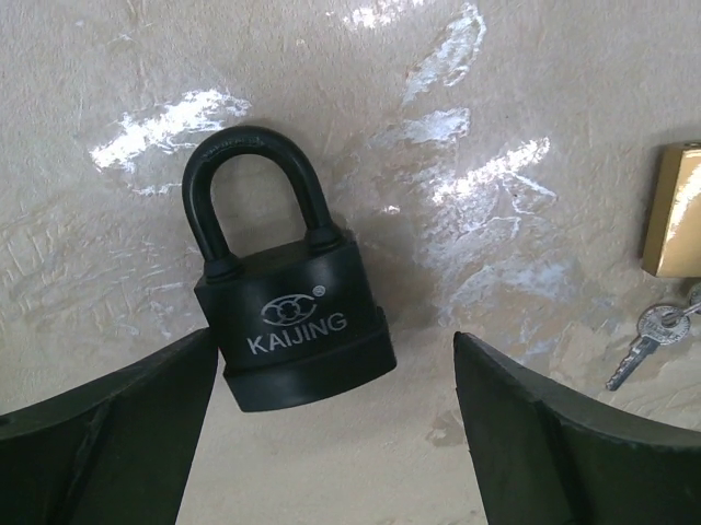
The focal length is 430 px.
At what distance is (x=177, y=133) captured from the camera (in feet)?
0.430

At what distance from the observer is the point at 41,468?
64 millimetres

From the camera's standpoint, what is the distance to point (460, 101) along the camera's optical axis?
0.132 m

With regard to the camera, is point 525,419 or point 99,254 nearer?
point 525,419

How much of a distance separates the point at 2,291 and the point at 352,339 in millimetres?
125

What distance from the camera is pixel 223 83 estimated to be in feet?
0.413

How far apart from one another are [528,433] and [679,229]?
4.10 inches

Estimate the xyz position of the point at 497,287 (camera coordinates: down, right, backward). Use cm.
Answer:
(0.8, 5.3, -16.1)

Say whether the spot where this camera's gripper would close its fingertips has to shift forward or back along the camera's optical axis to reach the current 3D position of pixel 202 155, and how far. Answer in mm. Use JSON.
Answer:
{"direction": "back", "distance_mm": 25}

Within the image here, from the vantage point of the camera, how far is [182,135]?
131mm

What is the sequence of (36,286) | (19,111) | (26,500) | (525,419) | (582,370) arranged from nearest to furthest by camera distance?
1. (26,500)
2. (525,419)
3. (19,111)
4. (36,286)
5. (582,370)

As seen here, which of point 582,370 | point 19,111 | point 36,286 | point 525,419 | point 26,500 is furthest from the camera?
point 582,370

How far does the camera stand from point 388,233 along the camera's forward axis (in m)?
0.149

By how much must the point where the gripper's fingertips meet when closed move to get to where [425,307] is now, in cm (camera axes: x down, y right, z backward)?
(-0.8, 3.4, -1.5)

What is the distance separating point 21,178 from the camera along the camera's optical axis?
0.437ft

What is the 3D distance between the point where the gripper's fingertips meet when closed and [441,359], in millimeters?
51

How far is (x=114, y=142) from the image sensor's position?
131mm

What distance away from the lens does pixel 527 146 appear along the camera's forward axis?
0.458ft

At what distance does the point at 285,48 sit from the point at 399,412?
146mm

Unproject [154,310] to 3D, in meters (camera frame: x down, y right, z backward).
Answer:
(0.016, -0.074, -0.156)

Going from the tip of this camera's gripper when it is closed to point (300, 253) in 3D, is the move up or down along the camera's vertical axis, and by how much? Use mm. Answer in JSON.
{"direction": "up", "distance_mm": 28}

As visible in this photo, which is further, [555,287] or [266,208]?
[555,287]

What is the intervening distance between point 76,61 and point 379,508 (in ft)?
0.718

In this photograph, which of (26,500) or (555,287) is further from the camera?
(555,287)

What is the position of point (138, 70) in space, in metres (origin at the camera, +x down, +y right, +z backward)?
(-0.057, -0.064, -0.123)

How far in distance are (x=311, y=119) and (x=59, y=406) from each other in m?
0.098

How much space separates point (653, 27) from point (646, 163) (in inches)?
1.64
